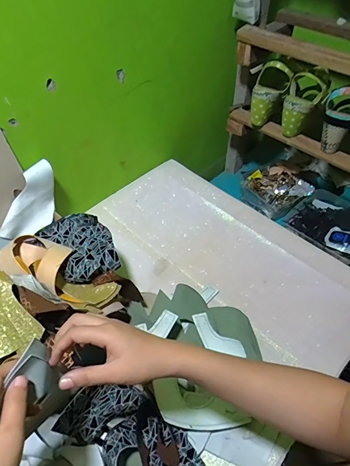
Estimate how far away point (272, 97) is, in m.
0.774
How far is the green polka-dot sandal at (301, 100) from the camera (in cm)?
77.7
